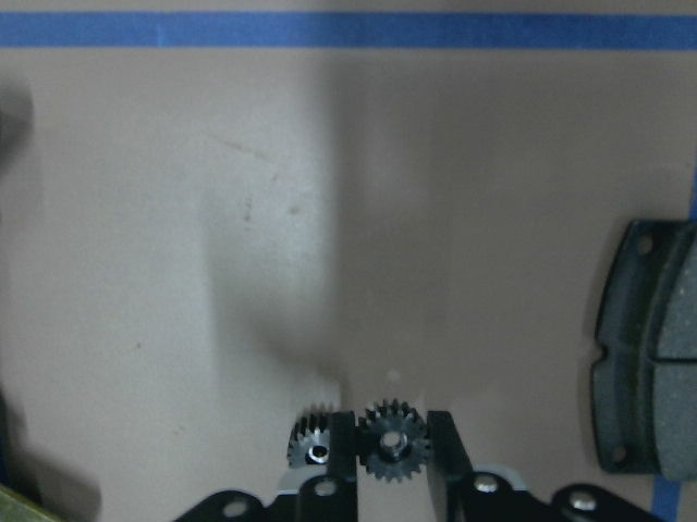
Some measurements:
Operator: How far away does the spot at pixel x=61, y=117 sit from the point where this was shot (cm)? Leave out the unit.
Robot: 16
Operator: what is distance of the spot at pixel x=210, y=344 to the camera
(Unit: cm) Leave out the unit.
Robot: 17
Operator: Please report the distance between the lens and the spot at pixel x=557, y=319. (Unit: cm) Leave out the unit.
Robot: 17
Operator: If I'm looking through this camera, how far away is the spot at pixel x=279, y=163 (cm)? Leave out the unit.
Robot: 16
